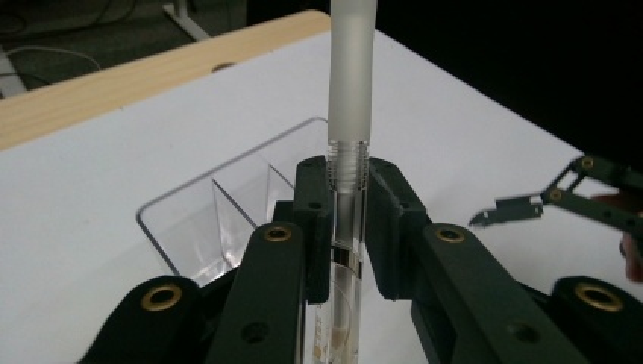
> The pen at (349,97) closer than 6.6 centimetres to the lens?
no
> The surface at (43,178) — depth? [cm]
approximately 27.2 centimetres
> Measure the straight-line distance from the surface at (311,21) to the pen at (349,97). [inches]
approximately 19.9 inches
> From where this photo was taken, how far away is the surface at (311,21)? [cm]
approximately 54.0 centimetres
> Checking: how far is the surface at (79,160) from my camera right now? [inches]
approximately 11.4 inches
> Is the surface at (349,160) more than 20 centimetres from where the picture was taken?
no
